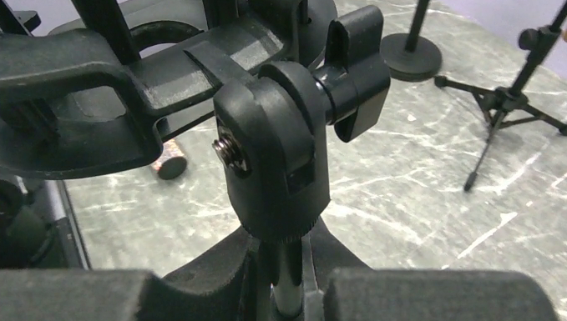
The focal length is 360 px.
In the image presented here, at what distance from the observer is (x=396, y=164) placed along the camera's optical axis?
0.45 meters

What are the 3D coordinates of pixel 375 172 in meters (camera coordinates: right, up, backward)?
(0.115, -0.015, -0.446)

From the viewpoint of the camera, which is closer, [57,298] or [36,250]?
[57,298]

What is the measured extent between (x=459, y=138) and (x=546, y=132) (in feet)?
0.42

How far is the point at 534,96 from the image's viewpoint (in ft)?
1.72

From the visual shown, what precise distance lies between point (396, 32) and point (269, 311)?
24.07 inches

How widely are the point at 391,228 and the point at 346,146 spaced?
0.412 ft

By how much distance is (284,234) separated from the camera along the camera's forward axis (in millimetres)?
92

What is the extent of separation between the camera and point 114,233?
406 mm

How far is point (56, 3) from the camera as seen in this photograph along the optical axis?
512 mm

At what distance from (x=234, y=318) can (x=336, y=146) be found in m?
0.41

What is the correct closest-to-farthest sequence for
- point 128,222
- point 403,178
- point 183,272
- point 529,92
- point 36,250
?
point 183,272, point 36,250, point 128,222, point 403,178, point 529,92

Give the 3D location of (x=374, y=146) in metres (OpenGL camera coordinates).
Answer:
(0.120, 0.019, -0.472)

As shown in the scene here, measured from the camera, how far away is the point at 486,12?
0.62 m

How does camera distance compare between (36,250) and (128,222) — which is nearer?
(36,250)

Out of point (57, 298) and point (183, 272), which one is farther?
point (183, 272)

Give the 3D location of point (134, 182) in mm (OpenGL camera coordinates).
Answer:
(-181, -26, -447)

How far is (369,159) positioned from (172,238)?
0.25m

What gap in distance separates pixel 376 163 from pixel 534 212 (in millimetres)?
191

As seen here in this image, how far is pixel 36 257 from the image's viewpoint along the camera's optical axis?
370 millimetres

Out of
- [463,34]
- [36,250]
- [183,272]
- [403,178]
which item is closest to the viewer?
[183,272]

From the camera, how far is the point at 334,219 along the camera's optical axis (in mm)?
408

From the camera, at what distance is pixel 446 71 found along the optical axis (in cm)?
56.2
